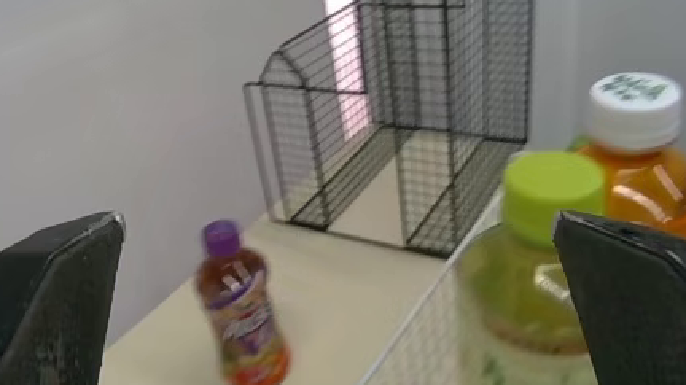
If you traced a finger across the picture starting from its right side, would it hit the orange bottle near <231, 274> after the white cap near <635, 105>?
Yes
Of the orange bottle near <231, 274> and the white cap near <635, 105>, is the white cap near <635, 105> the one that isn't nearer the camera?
No
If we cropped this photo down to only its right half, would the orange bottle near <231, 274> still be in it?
No
